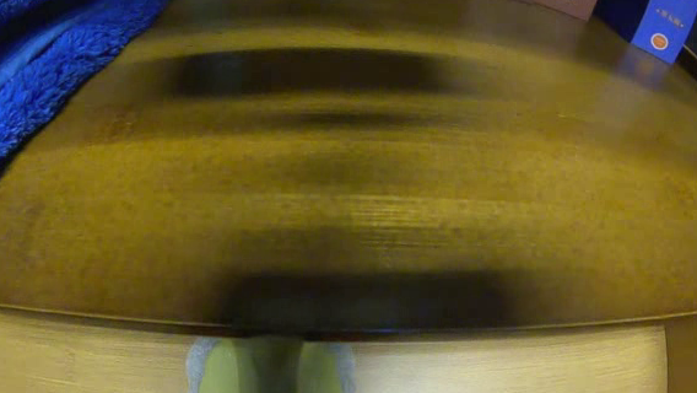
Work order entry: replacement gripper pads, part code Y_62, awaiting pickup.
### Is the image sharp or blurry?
Much of it is blurry, with heavy smearing across the middle.

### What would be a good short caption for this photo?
Blurry view of a brown wooden surface

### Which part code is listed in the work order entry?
Y_62

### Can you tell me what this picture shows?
A brown wooden surface is seen from above with blurred dark shapes across it, fluffy blue fabric at the upper left, a blue box-like item at the upper right, and two yellowish-green gripper tips at the bottom.

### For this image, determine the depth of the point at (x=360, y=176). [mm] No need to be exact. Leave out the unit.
92

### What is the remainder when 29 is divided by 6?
The remainder is 5, because 6 times 4 is 24 and 29 minus 24 is 5.

